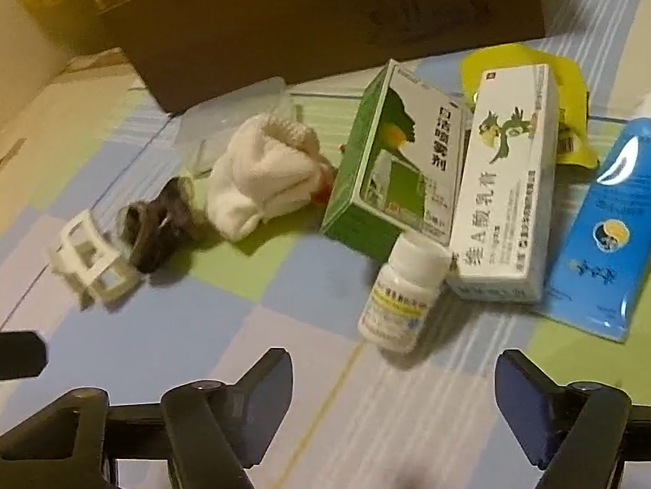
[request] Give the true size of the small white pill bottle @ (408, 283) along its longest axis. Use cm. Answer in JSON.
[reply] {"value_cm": 5.1}
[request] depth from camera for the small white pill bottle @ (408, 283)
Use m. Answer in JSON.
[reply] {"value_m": 0.227}
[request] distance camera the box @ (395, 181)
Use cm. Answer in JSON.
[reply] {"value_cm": 25.4}
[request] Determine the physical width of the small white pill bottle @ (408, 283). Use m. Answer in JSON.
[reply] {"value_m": 0.026}
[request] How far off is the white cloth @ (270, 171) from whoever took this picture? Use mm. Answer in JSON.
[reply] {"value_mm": 285}
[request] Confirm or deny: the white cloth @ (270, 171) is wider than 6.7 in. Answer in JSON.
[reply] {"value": false}
